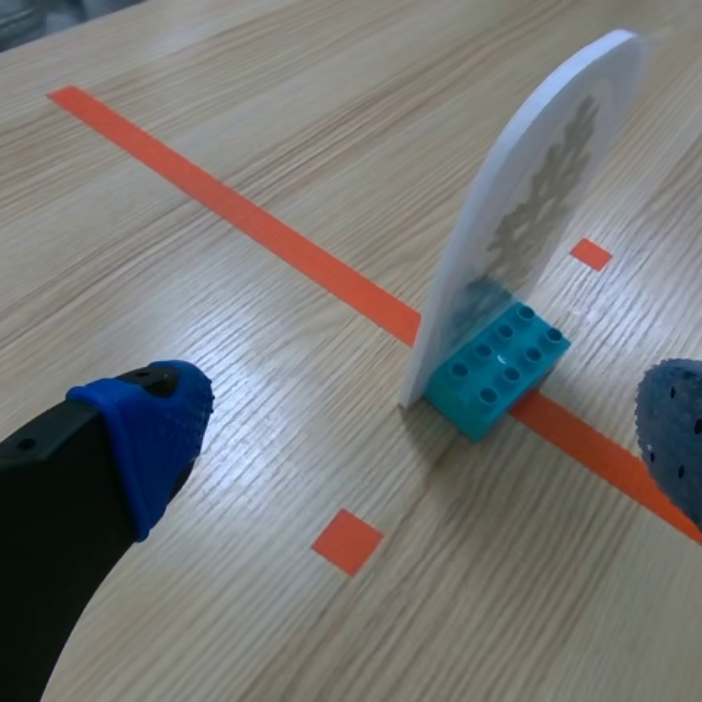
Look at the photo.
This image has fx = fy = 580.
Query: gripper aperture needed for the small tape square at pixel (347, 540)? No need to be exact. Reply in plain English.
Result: From the image, the width of the small tape square at pixel (347, 540) is estimated at 2 centimetres.
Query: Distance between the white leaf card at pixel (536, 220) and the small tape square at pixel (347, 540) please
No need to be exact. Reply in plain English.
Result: A string stretched from the white leaf card at pixel (536, 220) to the small tape square at pixel (347, 540) would measure 14 centimetres.
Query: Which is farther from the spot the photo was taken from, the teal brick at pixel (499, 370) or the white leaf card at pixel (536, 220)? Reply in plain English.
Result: Out of the teal brick at pixel (499, 370) and the white leaf card at pixel (536, 220), the one further from the camera is the teal brick.
